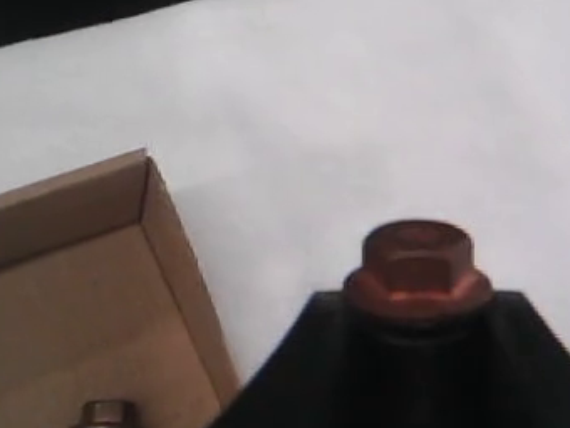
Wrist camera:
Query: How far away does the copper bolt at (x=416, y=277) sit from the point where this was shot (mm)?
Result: 107 millimetres
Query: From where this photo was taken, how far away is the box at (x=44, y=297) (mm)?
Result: 261 millimetres
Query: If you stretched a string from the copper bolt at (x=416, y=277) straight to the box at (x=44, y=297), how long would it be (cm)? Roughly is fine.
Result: 19 centimetres
